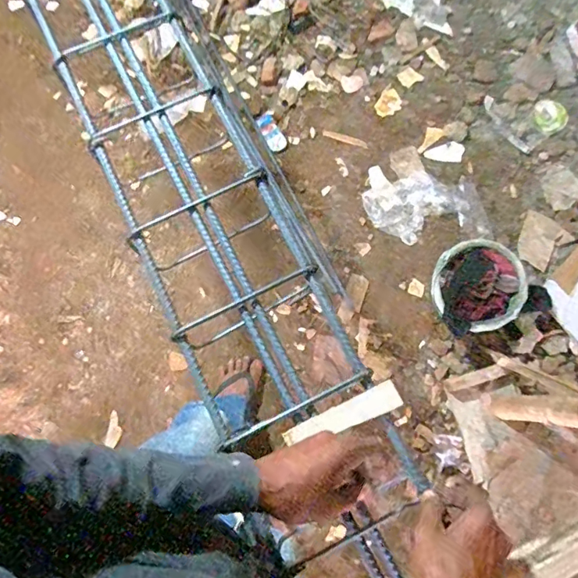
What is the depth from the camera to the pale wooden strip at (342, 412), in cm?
56.8
